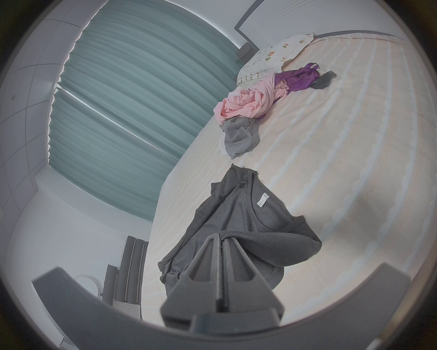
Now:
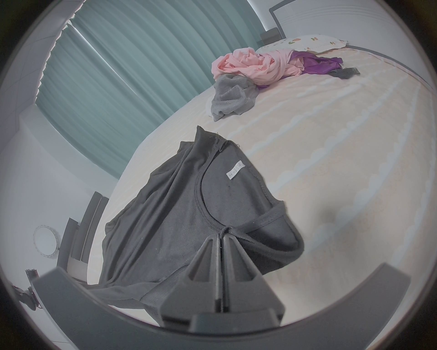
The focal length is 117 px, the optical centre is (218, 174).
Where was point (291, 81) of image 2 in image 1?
[282, 105]
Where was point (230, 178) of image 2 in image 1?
[260, 206]
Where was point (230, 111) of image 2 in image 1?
[243, 150]
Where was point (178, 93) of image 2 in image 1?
[183, 131]
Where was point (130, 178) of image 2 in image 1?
[167, 220]
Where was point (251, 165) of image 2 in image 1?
[273, 195]
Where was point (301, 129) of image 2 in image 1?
[300, 159]
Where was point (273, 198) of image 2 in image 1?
[292, 216]
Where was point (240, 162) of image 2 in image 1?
[265, 194]
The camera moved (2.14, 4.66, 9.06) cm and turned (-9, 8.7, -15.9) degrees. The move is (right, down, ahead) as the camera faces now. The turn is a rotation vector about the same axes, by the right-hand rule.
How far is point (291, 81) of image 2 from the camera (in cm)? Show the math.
Same point in image 1: (282, 105)
Lens distortion: too large to triangulate
Depth by eye ~ 26.6 cm
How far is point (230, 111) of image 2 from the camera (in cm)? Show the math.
Same point in image 1: (243, 150)
Lens distortion: too large to triangulate
Depth by eye ~ 28.8 cm
